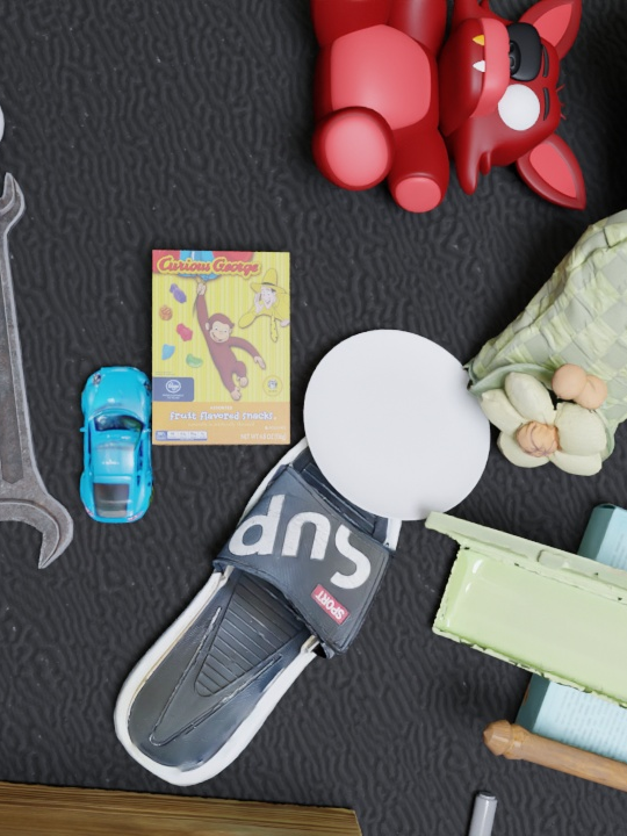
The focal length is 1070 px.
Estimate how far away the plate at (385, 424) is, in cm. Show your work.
Edges: (394, 329), (394, 519)
Real size across the view ≈ 13.0 cm
Apparent size = 519 - 329 = 190 px
Depth = focal length · real size / apparent size = 1070 · 13.0 / 190 = 73.2 cm
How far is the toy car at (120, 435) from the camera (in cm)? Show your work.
Edges: (116, 366), (116, 523)
Real size across the view ≈ 10.4 cm
Apparent size = 523 - 366 = 157 px
Depth = focal length · real size / apparent size = 1070 · 10.4 / 157 = 70.9 cm
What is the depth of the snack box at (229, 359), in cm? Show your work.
Edges: (220, 251), (220, 445)
Real size across the view ≈ 13.0 cm
Apparent size = 445 - 251 = 194 px
Depth = focal length · real size / apparent size = 1070 · 13.0 / 194 = 71.7 cm
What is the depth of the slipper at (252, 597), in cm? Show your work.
Edges: (348, 500), (159, 777)
Real size across the view ≈ 22.1 cm
Apparent size = √((348 - 159)² + (777 - 500)²) = 335 px
Depth = focal length · real size / apparent size = 1070 · 22.1 / 335 = 70.6 cm
